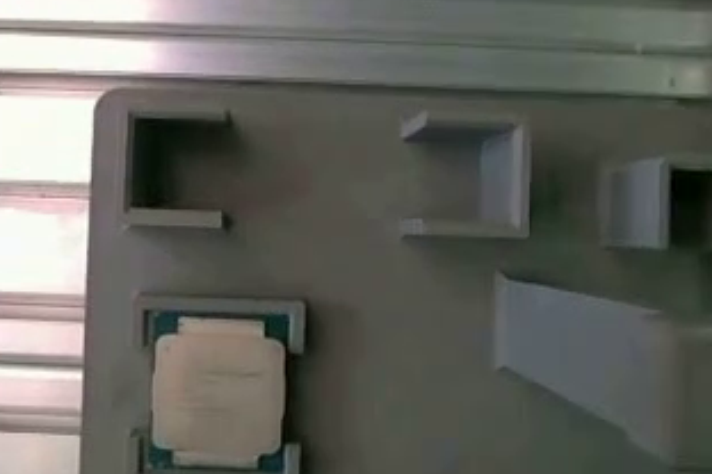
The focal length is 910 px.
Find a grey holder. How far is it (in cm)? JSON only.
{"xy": [704, 393], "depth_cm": 17.3}
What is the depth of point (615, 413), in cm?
21.6
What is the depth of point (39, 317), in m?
0.323
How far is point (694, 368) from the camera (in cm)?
17.3
